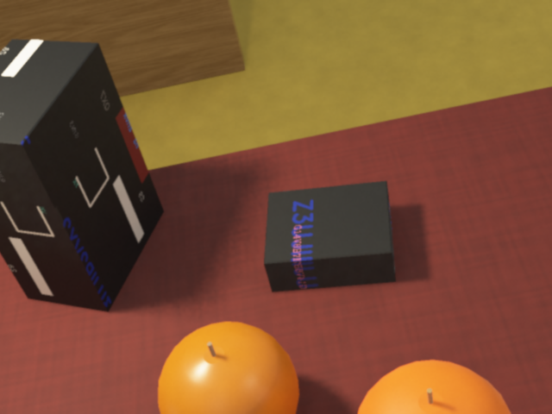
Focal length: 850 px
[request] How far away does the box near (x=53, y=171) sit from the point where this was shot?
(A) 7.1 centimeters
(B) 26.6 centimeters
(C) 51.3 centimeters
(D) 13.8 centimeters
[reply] C
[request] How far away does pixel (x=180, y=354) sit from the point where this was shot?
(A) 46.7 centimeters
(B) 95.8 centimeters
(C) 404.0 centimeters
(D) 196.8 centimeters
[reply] A
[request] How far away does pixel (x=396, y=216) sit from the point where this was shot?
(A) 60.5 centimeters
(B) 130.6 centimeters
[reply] A
